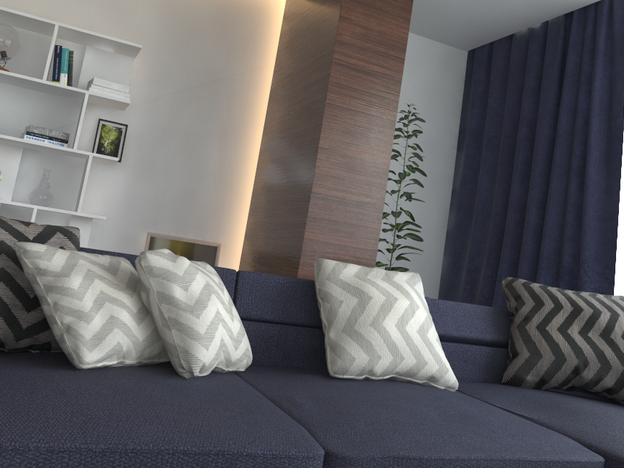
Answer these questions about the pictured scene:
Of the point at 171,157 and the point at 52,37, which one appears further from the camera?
the point at 171,157

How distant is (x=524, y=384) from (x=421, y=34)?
3137 mm

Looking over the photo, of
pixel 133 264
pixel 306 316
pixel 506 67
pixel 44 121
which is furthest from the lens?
pixel 506 67

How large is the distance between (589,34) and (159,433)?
369 centimetres

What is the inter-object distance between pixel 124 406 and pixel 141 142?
9.94 feet

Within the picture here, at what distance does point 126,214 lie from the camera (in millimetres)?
4165

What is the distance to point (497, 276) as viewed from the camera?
4.31 meters

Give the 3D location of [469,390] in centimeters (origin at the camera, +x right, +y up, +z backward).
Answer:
(58, -57, -237)

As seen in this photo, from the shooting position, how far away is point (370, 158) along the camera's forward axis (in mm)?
3541

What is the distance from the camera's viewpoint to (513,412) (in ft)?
6.93

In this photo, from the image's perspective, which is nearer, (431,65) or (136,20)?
(136,20)

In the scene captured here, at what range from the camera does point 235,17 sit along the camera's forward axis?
14.4ft

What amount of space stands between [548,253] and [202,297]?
273 cm

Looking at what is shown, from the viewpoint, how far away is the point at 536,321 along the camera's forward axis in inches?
104

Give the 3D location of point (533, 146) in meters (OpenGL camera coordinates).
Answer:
(1.52, 0.60, -4.28)

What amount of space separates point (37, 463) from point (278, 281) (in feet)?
4.05

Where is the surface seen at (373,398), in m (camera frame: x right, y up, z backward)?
(0.18, -0.47, -1.87)

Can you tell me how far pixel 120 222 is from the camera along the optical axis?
4153 mm

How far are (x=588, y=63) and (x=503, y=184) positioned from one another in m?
1.01

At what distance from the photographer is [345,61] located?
11.4ft

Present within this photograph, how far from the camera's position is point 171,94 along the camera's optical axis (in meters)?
4.25

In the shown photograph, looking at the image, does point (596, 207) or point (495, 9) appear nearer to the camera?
point (596, 207)

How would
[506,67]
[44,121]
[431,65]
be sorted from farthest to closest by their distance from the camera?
[431,65] > [506,67] > [44,121]
